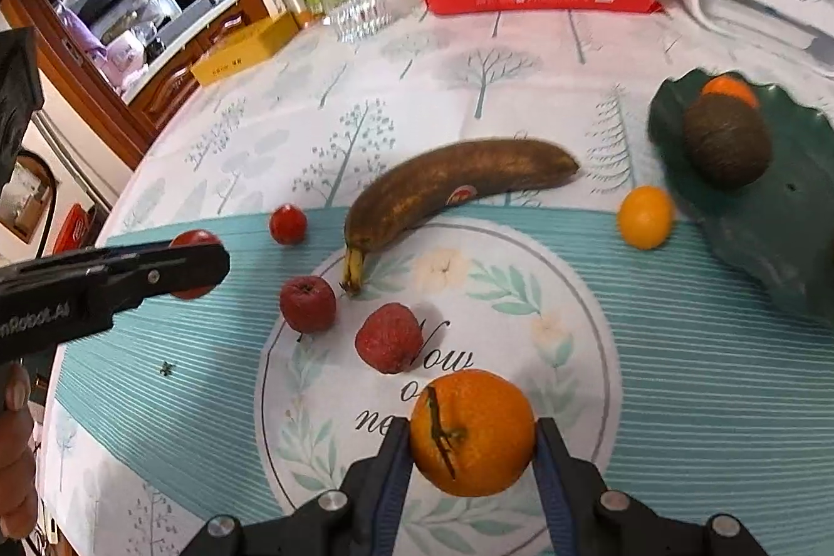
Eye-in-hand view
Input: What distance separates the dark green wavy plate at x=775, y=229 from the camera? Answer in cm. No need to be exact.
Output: About 18 centimeters
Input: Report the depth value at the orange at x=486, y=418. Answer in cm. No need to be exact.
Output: About 11 centimeters
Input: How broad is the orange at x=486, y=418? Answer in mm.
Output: About 38 millimeters
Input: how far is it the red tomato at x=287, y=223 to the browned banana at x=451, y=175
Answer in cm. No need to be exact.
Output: About 11 centimeters
